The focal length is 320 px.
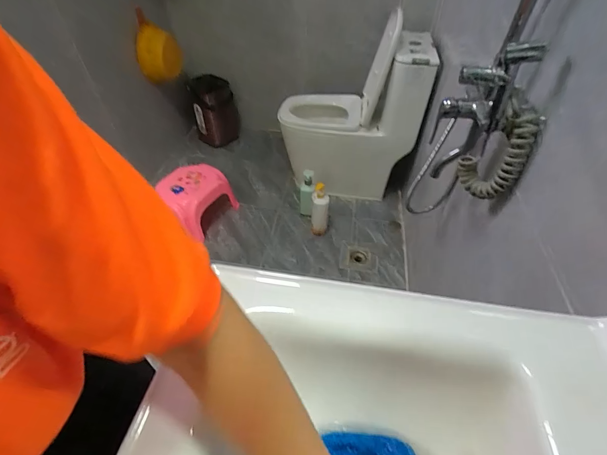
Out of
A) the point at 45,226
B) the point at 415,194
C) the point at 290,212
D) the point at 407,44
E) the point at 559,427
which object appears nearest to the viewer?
the point at 45,226

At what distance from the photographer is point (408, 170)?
58.09 inches

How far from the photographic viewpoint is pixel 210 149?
6.685ft

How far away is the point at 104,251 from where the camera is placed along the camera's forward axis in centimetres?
16.4

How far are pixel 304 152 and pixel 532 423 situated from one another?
1.397 m

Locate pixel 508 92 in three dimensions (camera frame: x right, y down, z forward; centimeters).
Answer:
(35.0, -23.2, 53.9)

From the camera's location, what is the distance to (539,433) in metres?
0.305

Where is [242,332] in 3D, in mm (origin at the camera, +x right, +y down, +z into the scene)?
(-45, 78, 234)

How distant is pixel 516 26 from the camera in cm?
54.5

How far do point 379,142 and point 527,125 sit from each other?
35.97 inches

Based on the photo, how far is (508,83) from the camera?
526 mm

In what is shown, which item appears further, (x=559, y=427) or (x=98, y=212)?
(x=559, y=427)

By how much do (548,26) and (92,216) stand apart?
732 mm

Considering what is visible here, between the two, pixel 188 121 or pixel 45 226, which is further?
pixel 188 121

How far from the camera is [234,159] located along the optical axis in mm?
2014

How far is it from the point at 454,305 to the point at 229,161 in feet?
6.133

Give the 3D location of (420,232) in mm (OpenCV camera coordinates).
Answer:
(528, 23, 1418)

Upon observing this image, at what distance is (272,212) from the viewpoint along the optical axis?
5.344ft

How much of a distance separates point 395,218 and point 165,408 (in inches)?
58.79

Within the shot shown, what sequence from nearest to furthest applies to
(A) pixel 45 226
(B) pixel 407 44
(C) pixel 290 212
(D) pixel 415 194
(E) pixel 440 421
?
(A) pixel 45 226 < (E) pixel 440 421 < (D) pixel 415 194 < (B) pixel 407 44 < (C) pixel 290 212

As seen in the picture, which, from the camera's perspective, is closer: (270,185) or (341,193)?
(341,193)

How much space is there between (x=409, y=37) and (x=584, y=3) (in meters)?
0.835

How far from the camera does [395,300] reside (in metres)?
0.366
